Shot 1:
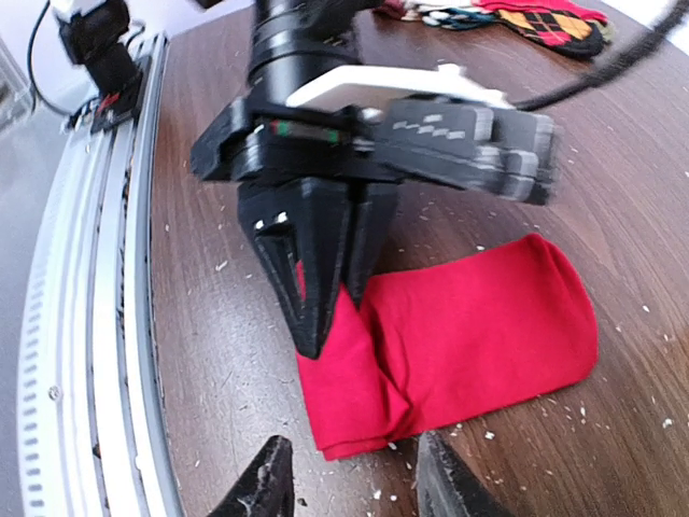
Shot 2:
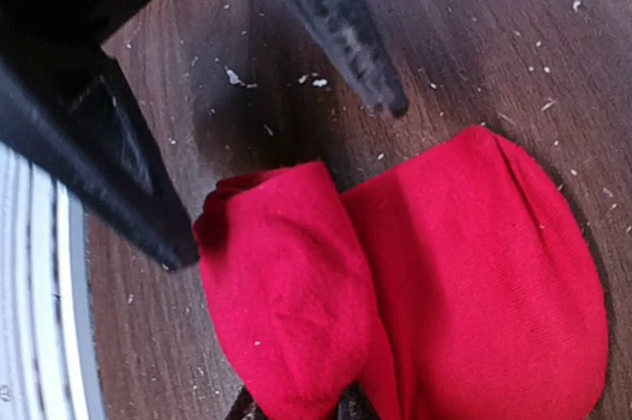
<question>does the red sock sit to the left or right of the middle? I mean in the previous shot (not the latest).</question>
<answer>Right</answer>
